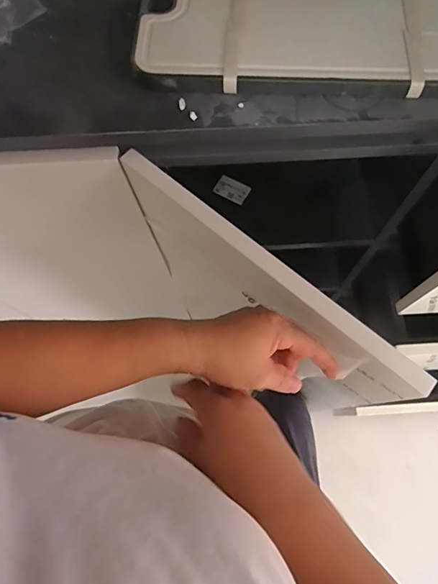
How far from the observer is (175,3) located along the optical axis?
40.0 cm

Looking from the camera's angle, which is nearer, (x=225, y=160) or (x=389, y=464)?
(x=225, y=160)

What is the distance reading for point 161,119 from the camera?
38.8 cm

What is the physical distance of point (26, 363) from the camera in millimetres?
311

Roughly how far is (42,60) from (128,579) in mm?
455

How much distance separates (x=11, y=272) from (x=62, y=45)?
387 millimetres

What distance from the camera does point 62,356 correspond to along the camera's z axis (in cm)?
31.9

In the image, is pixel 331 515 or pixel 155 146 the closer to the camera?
pixel 331 515

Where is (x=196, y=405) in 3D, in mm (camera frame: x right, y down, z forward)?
(-17, 91, 349)

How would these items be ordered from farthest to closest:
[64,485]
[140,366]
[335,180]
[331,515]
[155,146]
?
[335,180] → [155,146] → [140,366] → [331,515] → [64,485]

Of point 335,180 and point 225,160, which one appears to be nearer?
point 225,160

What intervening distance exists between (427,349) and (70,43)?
2.115 feet

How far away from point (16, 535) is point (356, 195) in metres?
0.685

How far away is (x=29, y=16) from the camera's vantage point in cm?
41.1

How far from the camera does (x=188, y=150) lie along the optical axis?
0.426 meters

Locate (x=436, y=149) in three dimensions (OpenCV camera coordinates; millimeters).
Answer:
(249, -163, 450)

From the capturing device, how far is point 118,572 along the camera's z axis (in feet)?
0.565

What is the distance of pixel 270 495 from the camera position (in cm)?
28.8

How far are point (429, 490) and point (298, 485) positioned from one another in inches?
45.76

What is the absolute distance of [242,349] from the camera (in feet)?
1.094

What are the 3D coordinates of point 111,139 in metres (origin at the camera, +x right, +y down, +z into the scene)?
(-0.103, -0.147, 0.395)

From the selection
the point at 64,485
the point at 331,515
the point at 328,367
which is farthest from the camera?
the point at 328,367

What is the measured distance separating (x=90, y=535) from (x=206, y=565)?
0.167 feet
